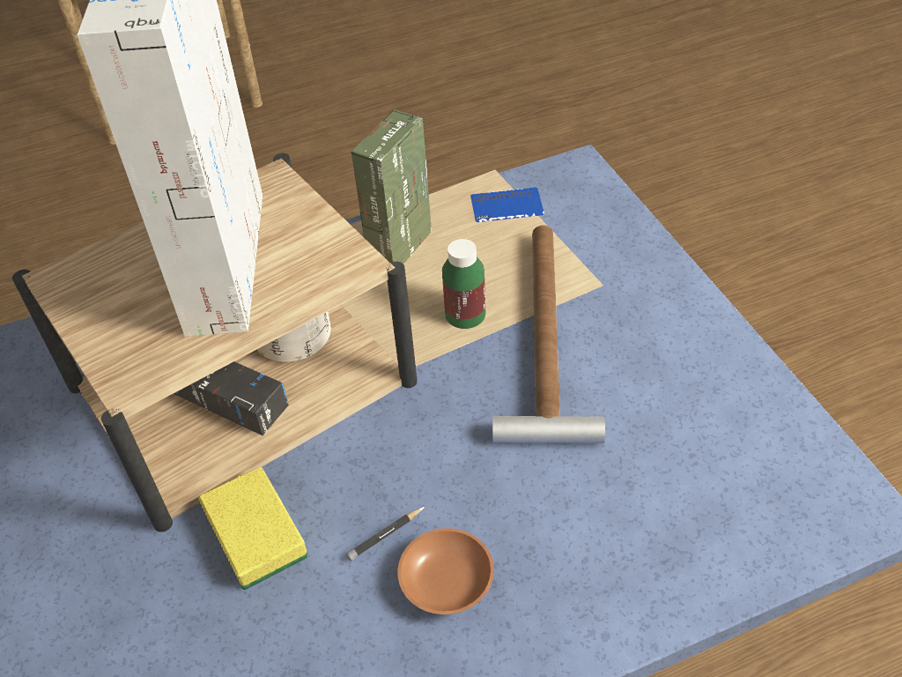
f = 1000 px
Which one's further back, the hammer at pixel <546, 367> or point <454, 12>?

point <454, 12>

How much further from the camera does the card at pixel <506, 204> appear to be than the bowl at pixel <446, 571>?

34 centimeters

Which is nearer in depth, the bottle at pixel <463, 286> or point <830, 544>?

point <830, 544>

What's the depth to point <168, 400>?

105 centimeters

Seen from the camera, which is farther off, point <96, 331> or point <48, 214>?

point <48, 214>

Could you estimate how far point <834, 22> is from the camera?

282 centimeters

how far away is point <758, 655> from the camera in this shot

158 centimeters

